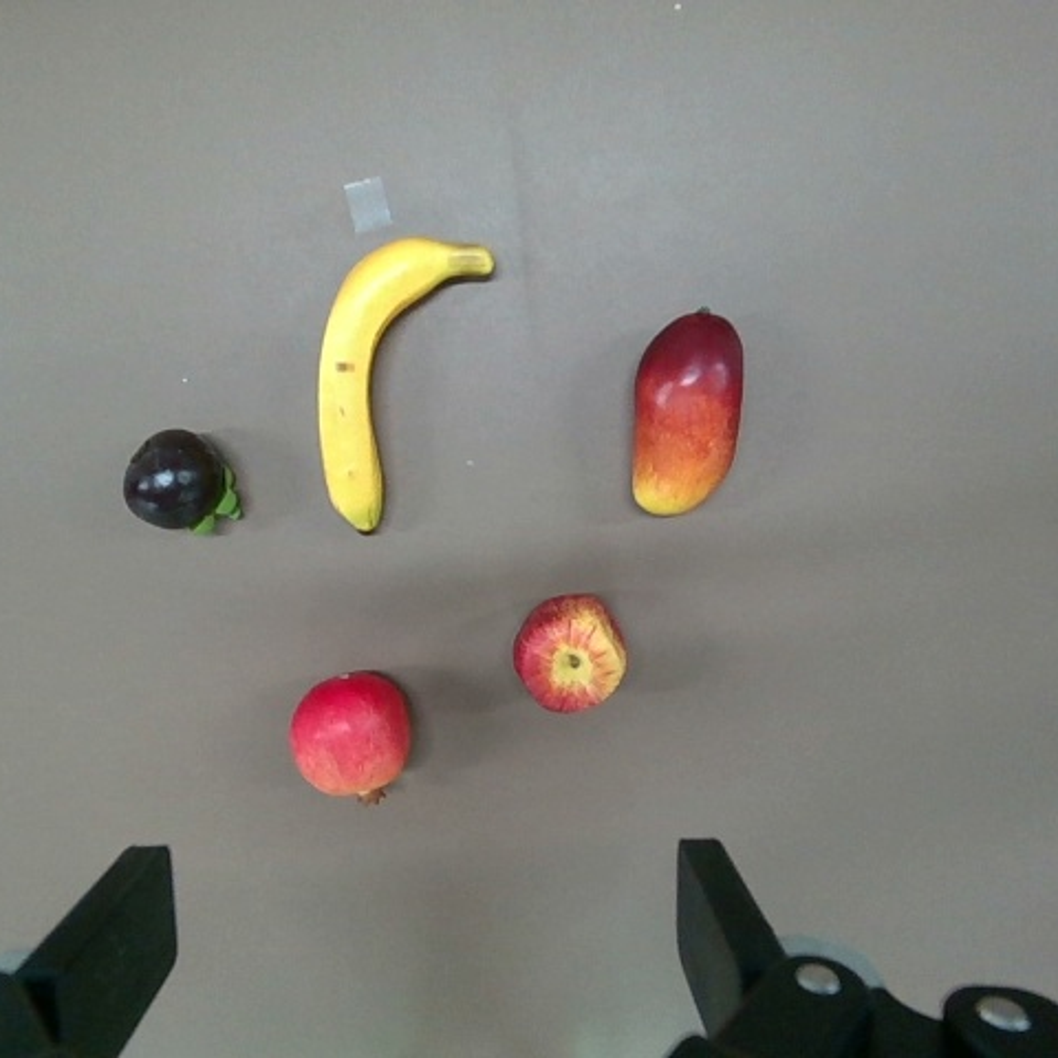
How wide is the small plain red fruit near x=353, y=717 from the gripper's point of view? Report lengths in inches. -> 3.0 inches
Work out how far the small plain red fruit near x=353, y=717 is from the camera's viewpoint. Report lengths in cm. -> 53.3 centimetres
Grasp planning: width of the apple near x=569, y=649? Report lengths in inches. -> 2.7 inches
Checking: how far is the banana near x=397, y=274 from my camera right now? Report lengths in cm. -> 50.6 centimetres
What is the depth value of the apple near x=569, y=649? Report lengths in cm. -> 51.7 centimetres
